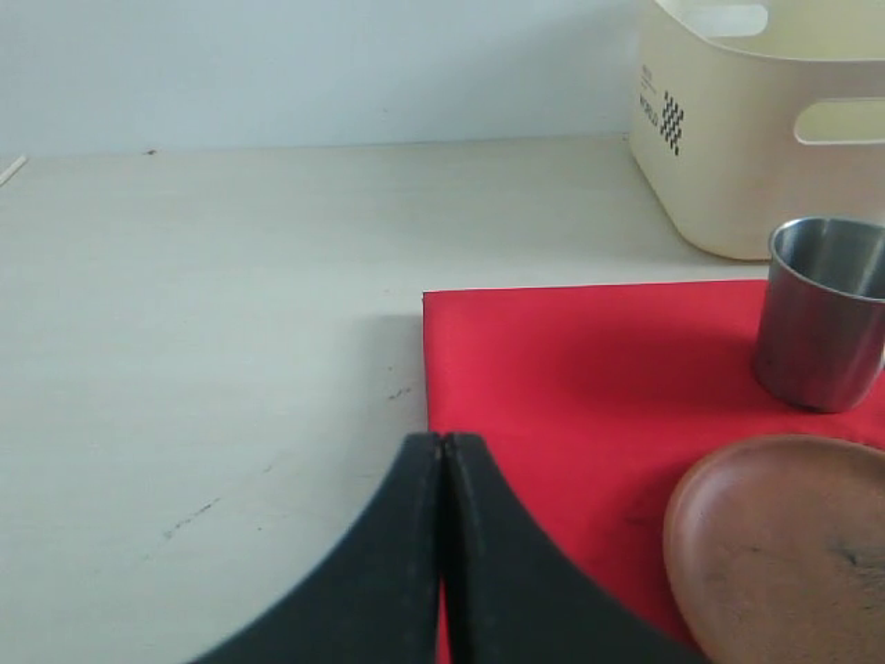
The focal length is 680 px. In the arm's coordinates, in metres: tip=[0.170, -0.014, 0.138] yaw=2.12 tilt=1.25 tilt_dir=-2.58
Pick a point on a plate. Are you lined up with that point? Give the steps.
Plate: pixel (776, 522)
Going straight down, the gripper lands: below the image
Error right in the image ~ 0.136 m
Error up in the image ~ 0.095 m
Image right, in the arm's axes = (cos(yaw), sin(yaw)) = (cos(2.12), sin(2.12)) = (-0.522, 0.853)
Image up, in the arm's axes = (-sin(yaw), cos(yaw)) = (-0.853, -0.522)
Move = error right * image right + error up * image up = 0.136 * (-0.522, 0.853) + 0.095 * (-0.853, -0.522) = (-0.152, 0.066) m
Target = tip + move = (0.170, -0.014) + (-0.152, 0.066) = (0.018, 0.052) m
Length of the move = sqrt((-0.152)**2 + 0.066**2) = 0.166 m
Lined up (within 0.02 m)? 0.166 >= 0.02, so no
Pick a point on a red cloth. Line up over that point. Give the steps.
Red cloth: pixel (598, 390)
Going straight down, the gripper lands: below the image
Error right in the image ~ 0.077 m
Error up in the image ~ 0.179 m
Image right, in the arm's axes = (cos(yaw), sin(yaw)) = (cos(2.12), sin(2.12)) = (-0.522, 0.853)
Image up, in the arm's axes = (-sin(yaw), cos(yaw)) = (-0.853, -0.522)
Move = error right * image right + error up * image up = 0.077 * (-0.522, 0.853) + 0.179 * (-0.853, -0.522) = (-0.193, -0.028) m
Target = tip + move = (0.170, -0.014) + (-0.193, -0.028) = (-0.023, -0.042) m
Length of the move = sqrt((-0.193)**2 + (-0.028)**2) = 0.195 m
Lined up before the move (within 0.02 m)? 0.195 >= 0.02, so no
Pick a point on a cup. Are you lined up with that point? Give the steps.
Cup: pixel (822, 325)
Going straight down, the gripper lands: below the image
Error right in the image ~ 0.171 m
Error up in the image ~ 0.166 m
Image right, in the arm's axes = (cos(yaw), sin(yaw)) = (cos(2.12), sin(2.12)) = (-0.522, 0.853)
Image up, in the arm's axes = (-sin(yaw), cos(yaw)) = (-0.853, -0.522)
Move = error right * image right + error up * image up = 0.171 * (-0.522, 0.853) + 0.166 * (-0.853, -0.522) = (-0.231, 0.059) m
Target = tip + move = (0.170, -0.014) + (-0.231, 0.059) = (-0.061, 0.045) m
Length of the move = sqrt((-0.231)**2 + 0.059**2) = 0.238 m
Lined up (within 0.02 m)? 0.238 >= 0.02, so no
